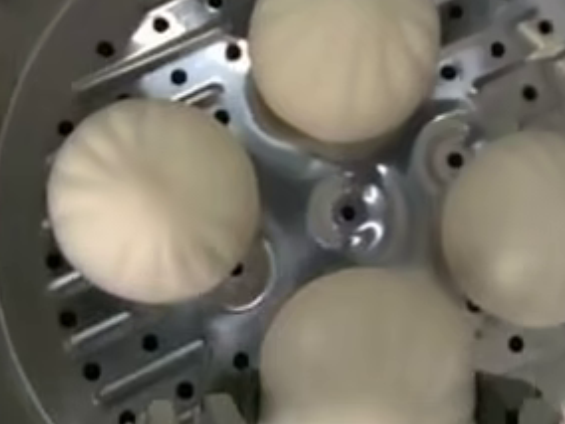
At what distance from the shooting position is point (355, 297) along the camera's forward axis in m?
0.229

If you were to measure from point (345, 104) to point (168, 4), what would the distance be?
0.310 feet

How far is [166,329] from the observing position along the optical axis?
267mm

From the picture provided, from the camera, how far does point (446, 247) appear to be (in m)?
0.259

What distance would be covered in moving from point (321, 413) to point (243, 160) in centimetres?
9.4

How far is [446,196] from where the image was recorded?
0.888ft

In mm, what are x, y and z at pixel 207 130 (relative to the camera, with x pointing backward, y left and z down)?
(-236, 26, -29)

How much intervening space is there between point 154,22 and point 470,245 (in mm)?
160

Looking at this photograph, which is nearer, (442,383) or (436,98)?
(442,383)

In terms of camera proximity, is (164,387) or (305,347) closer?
(305,347)

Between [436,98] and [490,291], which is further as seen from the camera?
[436,98]

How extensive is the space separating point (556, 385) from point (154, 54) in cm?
21.7

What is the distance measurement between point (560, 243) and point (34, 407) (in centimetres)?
20.5

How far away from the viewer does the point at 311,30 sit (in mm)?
236

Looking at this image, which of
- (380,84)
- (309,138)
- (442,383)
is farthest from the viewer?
(309,138)

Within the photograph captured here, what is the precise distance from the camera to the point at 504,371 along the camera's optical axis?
263mm

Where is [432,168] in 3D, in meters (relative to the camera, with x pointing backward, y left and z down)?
(-0.274, -0.064, -0.019)

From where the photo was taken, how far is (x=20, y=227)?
10.58 inches

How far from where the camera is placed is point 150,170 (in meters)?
0.221

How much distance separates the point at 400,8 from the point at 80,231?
0.138m

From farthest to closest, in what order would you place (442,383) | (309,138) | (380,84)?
1. (309,138)
2. (380,84)
3. (442,383)

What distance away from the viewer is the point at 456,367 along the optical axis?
0.218 metres

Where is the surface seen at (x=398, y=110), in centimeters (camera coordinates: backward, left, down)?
(-24.8, -4.5, -3.9)
